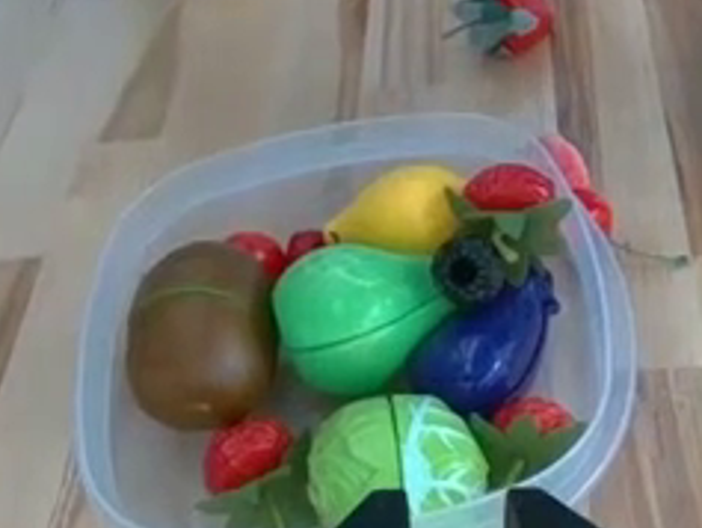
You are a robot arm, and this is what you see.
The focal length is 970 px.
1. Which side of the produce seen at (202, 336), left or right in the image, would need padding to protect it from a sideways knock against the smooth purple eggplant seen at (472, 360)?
right
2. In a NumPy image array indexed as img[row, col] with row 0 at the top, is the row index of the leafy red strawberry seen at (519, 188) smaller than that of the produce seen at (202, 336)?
yes
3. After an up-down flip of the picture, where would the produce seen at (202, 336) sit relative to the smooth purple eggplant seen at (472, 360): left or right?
left
